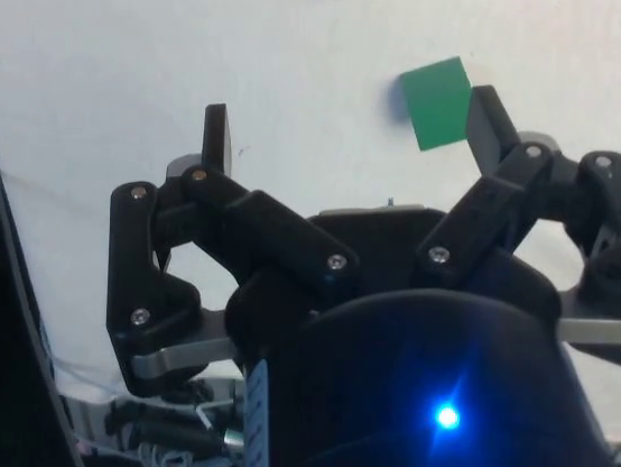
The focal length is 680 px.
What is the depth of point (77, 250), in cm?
72.5
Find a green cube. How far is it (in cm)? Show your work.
Location: (437, 90)
Edge pixels: (430, 65), (451, 142)
Size in the image = sqrt((451 - 430)^2 + (142 - 65)^2) = 80 px
Real size ≈ 6.7 cm
Distance = focal length * real size / size in the image = 680 * 6.7 / 80 = 57.0 cm
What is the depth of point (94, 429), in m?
0.935
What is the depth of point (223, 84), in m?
0.588
